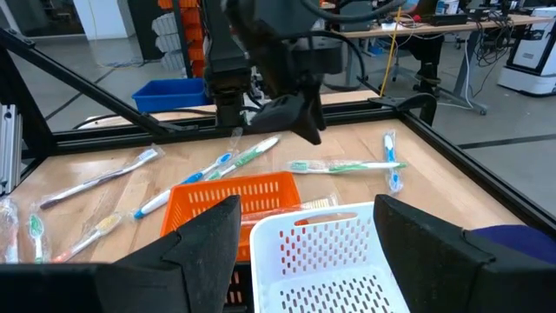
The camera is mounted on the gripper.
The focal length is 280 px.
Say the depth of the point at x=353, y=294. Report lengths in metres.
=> I'd say 0.277 metres.
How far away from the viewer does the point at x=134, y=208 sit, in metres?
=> About 0.403 metres from the camera.
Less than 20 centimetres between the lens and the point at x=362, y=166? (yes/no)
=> no
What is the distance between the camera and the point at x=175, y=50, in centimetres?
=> Close to 244.0 centimetres.
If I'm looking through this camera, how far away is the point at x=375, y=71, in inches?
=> 134.2 inches, roughly.
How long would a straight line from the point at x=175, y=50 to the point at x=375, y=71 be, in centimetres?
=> Roughly 229.8 centimetres.
